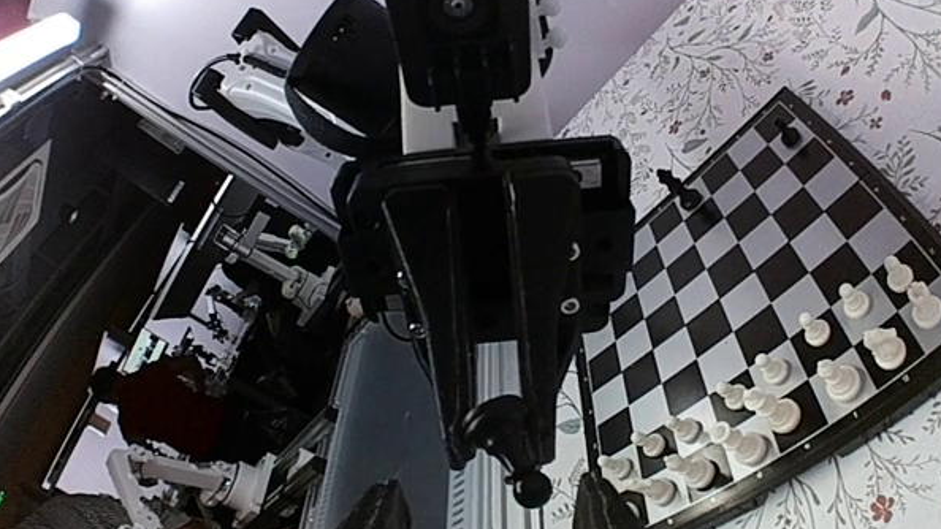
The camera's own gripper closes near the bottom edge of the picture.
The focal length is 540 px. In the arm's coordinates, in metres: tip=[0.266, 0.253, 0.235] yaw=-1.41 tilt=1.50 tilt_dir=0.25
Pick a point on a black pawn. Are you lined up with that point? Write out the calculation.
Black pawn: at (788, 135)
Going straight down, the gripper lands at: (536, 521)
Error right in the picture ≈ 0.118 m
Error up in the picture ≈ 0.291 m
Picture right, in the arm's axes = (cos(yaw), sin(yaw)) = (cos(-1.41), sin(-1.41)) = (0.160, -0.987)
Picture up, in the arm's axes = (-sin(yaw), cos(yaw)) = (0.987, 0.160)
Move = error right · picture right + error up · picture up = 0.118 · (0.160, -0.987) + 0.291 · (0.987, 0.160) = (0.306, -0.070) m
New position = tip + move = (0.266, 0.253) + (0.306, -0.070) = (0.572, 0.183) m
Length of the move = √(0.306² + (-0.070)²) = 0.314 m
Lined up (within 0.02 m)? 0.314 ≥ 0.02, so no
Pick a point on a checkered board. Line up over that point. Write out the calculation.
Checkered board: at (799, 222)
Going straight down, the gripper lands at: (536, 521)
Error right in the picture ≈ 0.078 m
Error up in the picture ≈ 0.219 m
Picture right, in the arm's axes = (cos(yaw), sin(yaw)) = (cos(-1.41), sin(-1.41)) = (0.160, -0.987)
Picture up, in the arm's axes = (-sin(yaw), cos(yaw)) = (0.987, 0.160)
Move = error right · picture right + error up · picture up = 0.078 · (0.160, -0.987) + 0.219 · (0.987, 0.160) = (0.229, -0.042) m
New position = tip + move = (0.266, 0.253) + (0.229, -0.042) = (0.495, 0.211) m
Length of the move = √(0.229² + (-0.042)²) = 0.233 m
Lined up before the move (within 0.02 m)? 0.233 ≥ 0.02, so no
